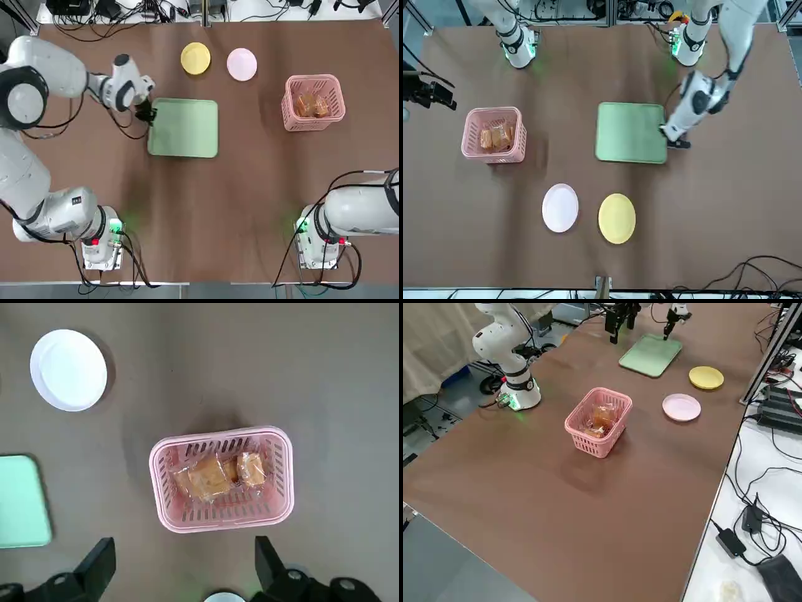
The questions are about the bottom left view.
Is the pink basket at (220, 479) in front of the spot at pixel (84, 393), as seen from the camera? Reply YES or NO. YES
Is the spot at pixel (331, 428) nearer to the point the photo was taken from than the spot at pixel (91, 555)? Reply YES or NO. NO
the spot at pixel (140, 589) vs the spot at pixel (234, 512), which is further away The spot at pixel (140, 589)
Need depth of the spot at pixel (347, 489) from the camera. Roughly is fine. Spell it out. Sixty-two centimetres
